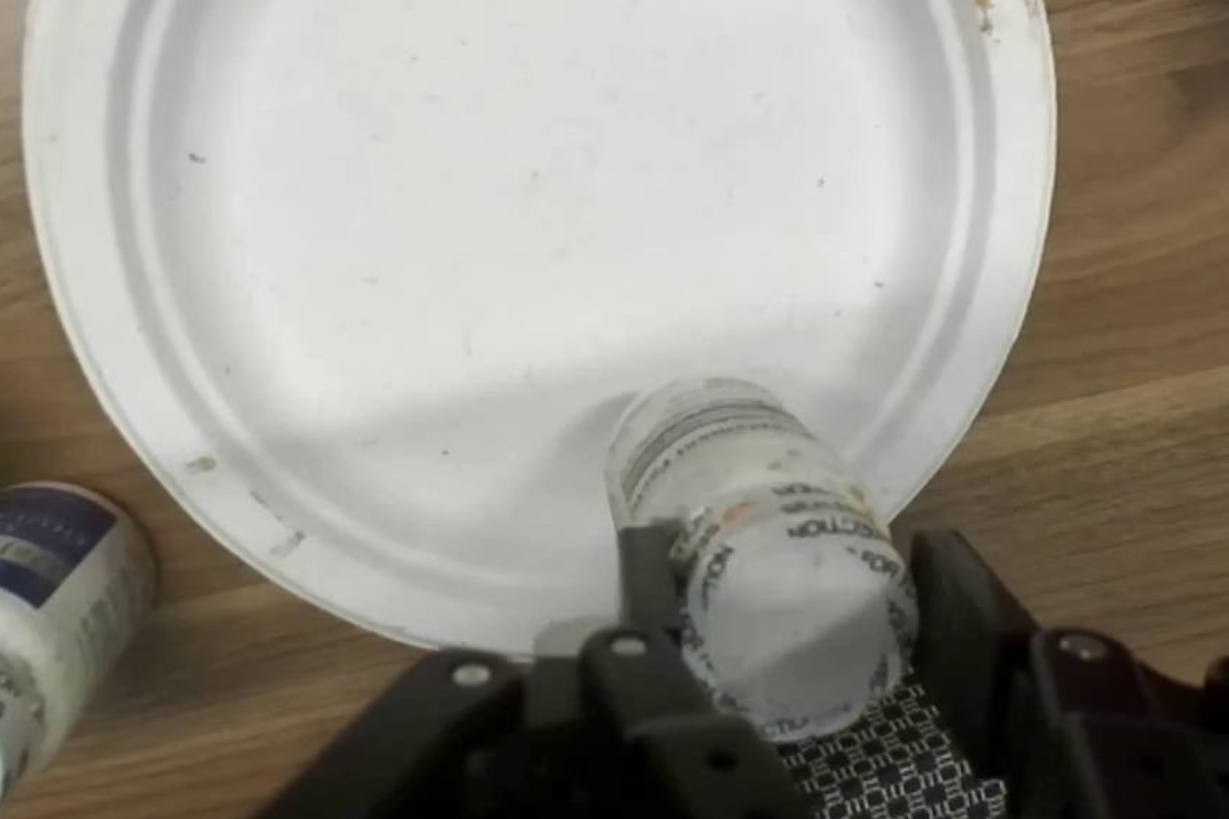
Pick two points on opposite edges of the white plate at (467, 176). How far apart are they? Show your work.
Physical size ≈ 21.6 cm
Edge pixels: (53, 292), (1029, 292)
Apparent size = 1029 − 53 = 976 px
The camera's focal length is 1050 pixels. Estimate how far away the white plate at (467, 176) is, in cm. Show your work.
Depth = focal length × physical size / apparent size = 1050 × 21.6 / 976 = 23.2 cm
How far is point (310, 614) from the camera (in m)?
0.270
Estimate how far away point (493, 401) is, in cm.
25.6
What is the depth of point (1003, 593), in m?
0.143
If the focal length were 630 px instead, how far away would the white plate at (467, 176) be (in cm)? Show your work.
Depth = focal length × physical size / apparent size = 630 × 21.6 / 976 = 13.9 cm
